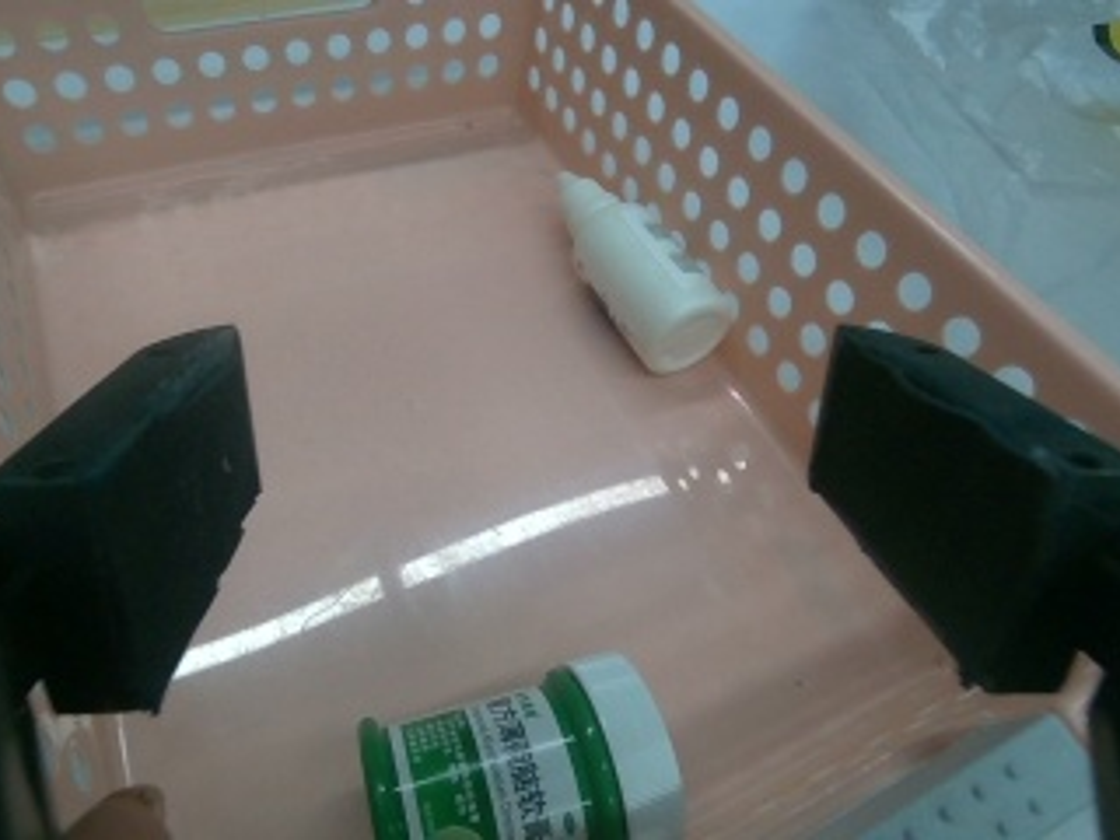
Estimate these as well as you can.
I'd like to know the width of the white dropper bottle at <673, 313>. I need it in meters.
0.028 meters
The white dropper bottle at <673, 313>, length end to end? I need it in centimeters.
7.1 centimeters
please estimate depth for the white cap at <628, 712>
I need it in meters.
0.144 meters
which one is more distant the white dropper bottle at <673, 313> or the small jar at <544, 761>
the white dropper bottle
